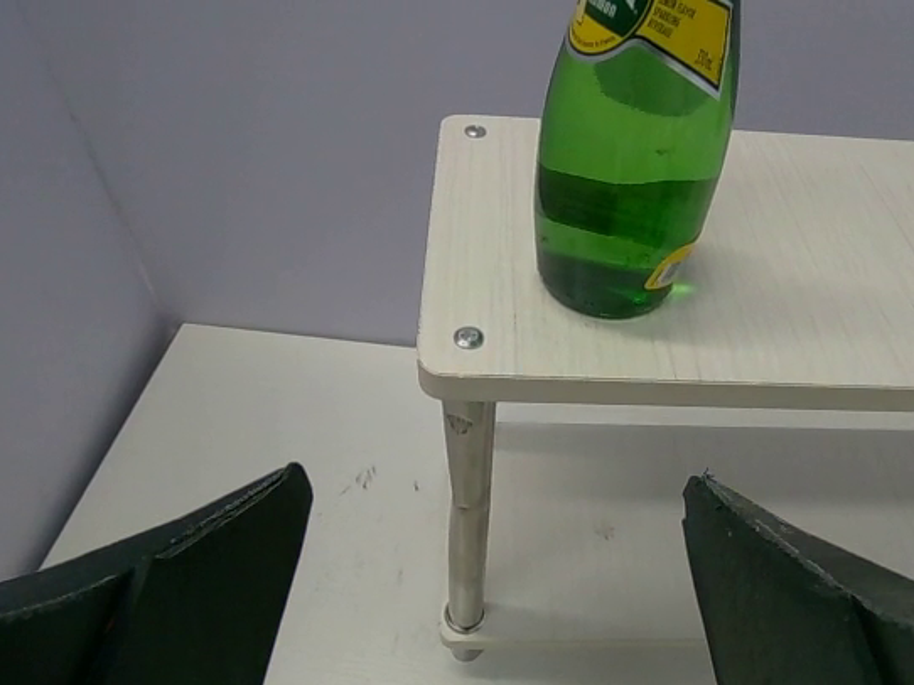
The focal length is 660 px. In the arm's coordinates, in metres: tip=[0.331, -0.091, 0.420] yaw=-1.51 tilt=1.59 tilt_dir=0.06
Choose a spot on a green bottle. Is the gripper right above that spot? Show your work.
Green bottle: pixel (641, 102)
Spot straight below the gripper: (480, 603)
Gap right in the image ~ 0.039 m
Gap up in the image ~ 0.122 m
Image right, in the arm's axes = (cos(yaw), sin(yaw)) = (cos(-1.51), sin(-1.51)) = (0.061, -0.998)
Image up, in the arm's axes = (-sin(yaw), cos(yaw)) = (0.998, 0.061)
Move = gap right * image right + gap up * image up = 0.039 * (0.061, -0.998) + 0.122 * (0.998, 0.061) = (0.124, -0.031) m
New position = tip + move = (0.331, -0.091) + (0.124, -0.031) = (0.455, -0.122) m
Distance to move = sqrt(0.124**2 + (-0.031)**2) = 0.128 m
Lined up (within 0.02 m)? 0.128 >= 0.02, so no
